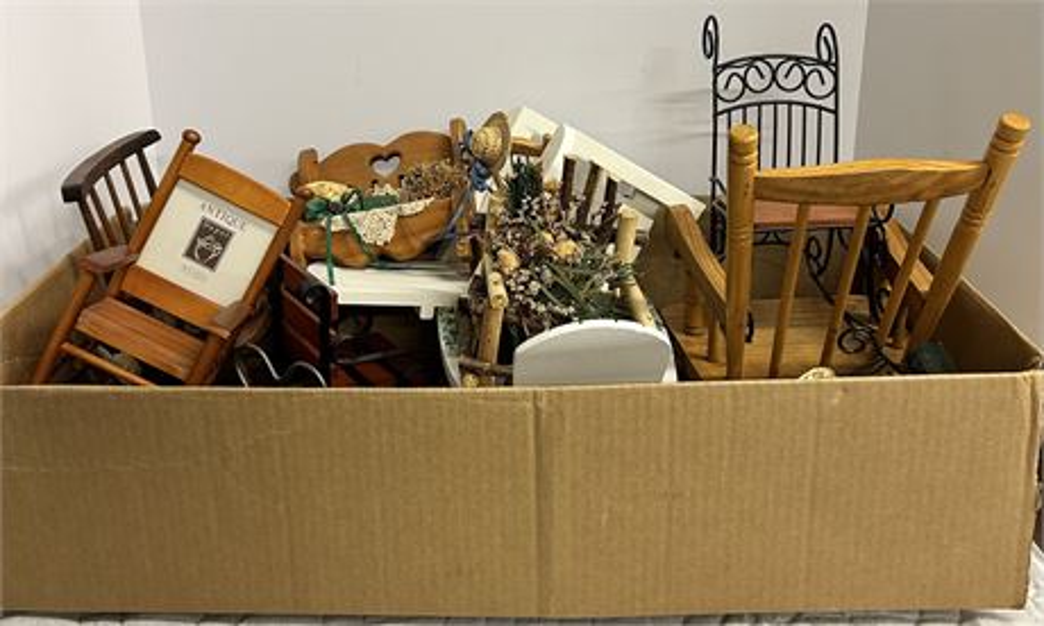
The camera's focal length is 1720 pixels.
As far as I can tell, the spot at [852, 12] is 159 cm from the camera.
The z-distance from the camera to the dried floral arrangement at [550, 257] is 128 cm.
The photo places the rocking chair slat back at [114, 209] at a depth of 145 cm.
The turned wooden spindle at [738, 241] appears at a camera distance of 118 cm.
